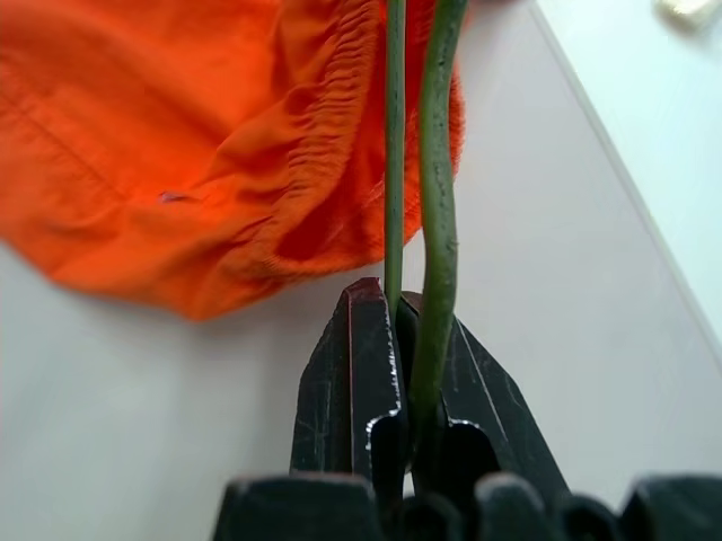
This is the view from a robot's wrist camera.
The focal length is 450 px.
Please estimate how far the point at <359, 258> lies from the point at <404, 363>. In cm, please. 4.8 cm
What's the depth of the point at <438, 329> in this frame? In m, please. 0.063 m
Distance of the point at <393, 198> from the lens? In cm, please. 8.8 cm
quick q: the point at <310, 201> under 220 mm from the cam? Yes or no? Yes
